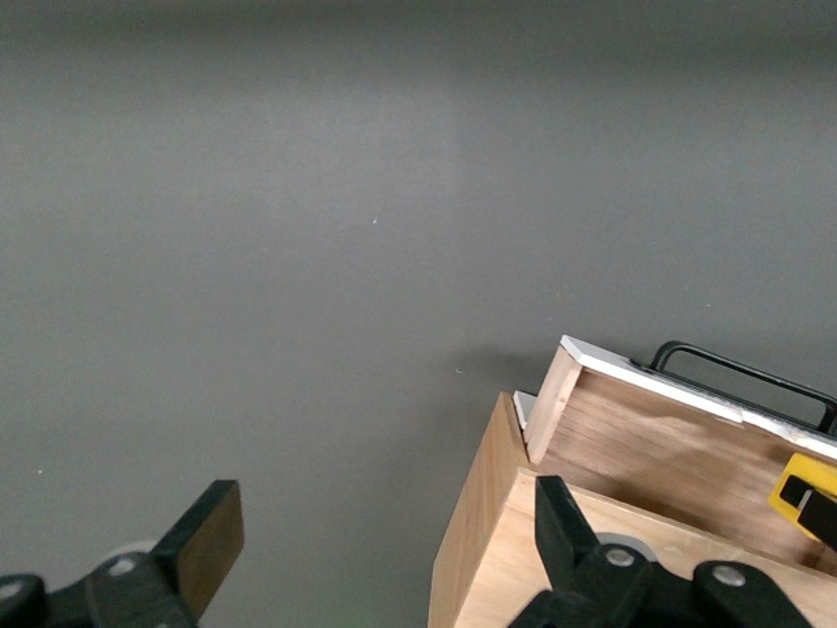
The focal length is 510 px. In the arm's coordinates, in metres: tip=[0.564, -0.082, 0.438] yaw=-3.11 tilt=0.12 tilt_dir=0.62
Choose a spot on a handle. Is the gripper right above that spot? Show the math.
Handle: at (661, 359)
Going straight down, the gripper lands at: (450, 314)
Gap right in the picture ≈ 0.189 m
Gap up in the picture ≈ -0.017 m
Picture right, in the arm's axes = (cos(yaw), sin(yaw)) = (cos(-3.11), sin(-3.11)) = (-1.000, -0.032)
Picture up, in the arm's axes = (-sin(yaw), cos(yaw)) = (0.032, -1.000)
Move = gap right × picture right + gap up × picture up = 0.189 × (-1.000, -0.032) + (-0.017) × (0.032, -1.000) = (-0.190, 0.011) m
Goal = tip + move = (0.564, -0.082) + (-0.190, 0.011) = (0.374, -0.071) m
Length of the move = √((-0.190)² + 0.011²) = 0.190 m
Lined up (within 0.02 m)? 0.190 ≥ 0.02, so no
